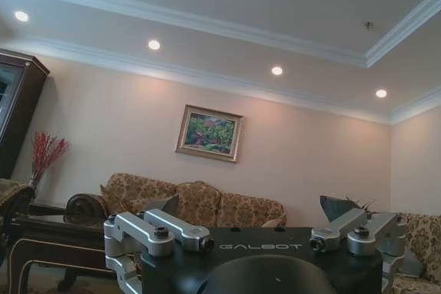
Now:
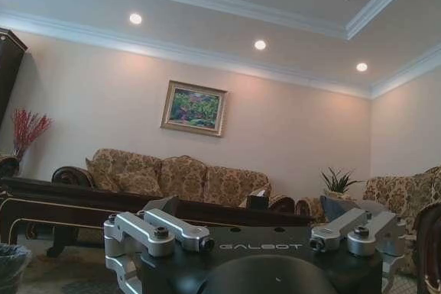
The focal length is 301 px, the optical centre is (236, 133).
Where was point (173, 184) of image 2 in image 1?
[186, 211]
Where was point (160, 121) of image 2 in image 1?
[175, 146]
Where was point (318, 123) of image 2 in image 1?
[335, 149]
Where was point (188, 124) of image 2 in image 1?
[203, 148]
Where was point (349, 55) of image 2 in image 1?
[368, 82]
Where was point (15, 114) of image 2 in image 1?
[35, 137]
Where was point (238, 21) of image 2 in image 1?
[255, 48]
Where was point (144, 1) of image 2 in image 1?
[163, 29]
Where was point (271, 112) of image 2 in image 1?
[287, 138]
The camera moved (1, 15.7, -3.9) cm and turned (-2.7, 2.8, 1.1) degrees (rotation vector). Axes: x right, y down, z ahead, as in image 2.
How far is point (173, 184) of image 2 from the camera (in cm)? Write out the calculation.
In image 1: (186, 211)
Lens distortion: small
With the camera's turn undone = (186, 211) rotated by (2.7, -2.8, -1.1) degrees = (173, 198)
Parallax in y = 198 - 184 = 14 px
Pixels from centre = 198 - 133 = 65 px
Depth = (focal length * move down - pixels from centre * move ahead) / parallax = (301 * 15.7 - 65 * (-3.9)) / 14 = (4725.7 - (-253.5)) / 14 = 4979.2 / 14 = 355.7 cm
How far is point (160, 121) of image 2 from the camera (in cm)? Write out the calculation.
In image 1: (175, 146)
Lens distortion: small
With the camera's turn undone = (175, 146) rotated by (2.7, -2.8, -1.1) degrees = (160, 133)
Parallax in y = 133 - 121 = 12 px
Pixels from centre = 133 - 133 = 0 px
Depth = (focal length * move down - pixels from centre * move ahead) / parallax = (301 * 15.7 - 0 * (-3.9)) / 12 = (4725.7 - 0) / 12 = 4725.7 / 12 = 393.8 cm
